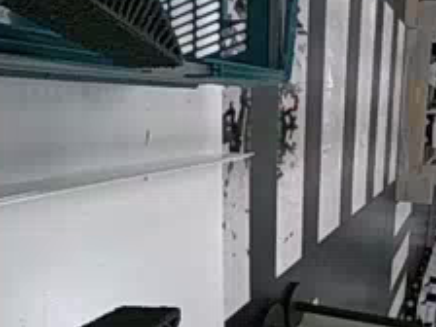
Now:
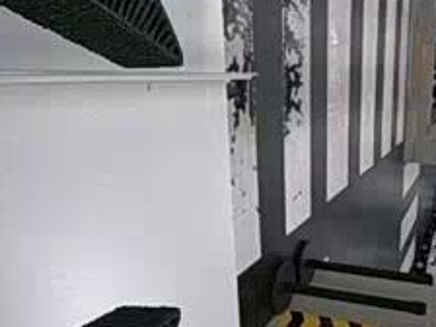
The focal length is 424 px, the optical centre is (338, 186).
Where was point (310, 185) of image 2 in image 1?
[302, 226]
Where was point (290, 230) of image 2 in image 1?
[280, 272]
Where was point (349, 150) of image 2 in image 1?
[341, 190]
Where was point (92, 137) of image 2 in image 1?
[87, 233]
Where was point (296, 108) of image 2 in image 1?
[290, 150]
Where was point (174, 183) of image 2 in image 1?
[166, 267]
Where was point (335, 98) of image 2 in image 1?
[329, 139]
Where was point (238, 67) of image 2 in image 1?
[234, 112]
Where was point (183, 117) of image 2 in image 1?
[179, 201]
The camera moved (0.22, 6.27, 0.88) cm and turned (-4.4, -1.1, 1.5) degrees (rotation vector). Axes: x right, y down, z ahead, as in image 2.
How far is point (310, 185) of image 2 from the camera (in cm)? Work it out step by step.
Match in image 1: (302, 226)
Lens distortion: small
With the camera's turn undone = (302, 226) rotated by (4.4, 1.1, -1.5) degrees = (311, 194)
Shift in y = 194 - 185 = 9 px, too small to triangulate
Estimated depth ≈ 292.6 cm
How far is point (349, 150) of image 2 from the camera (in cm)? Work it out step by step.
Match in image 1: (341, 190)
Lens distortion: small
With the camera's turn undone = (341, 190) rotated by (4.4, 1.1, -1.5) degrees = (349, 157)
Shift in y = 157 - 150 = 7 px, too small to triangulate
Estimated depth ≈ 377.0 cm
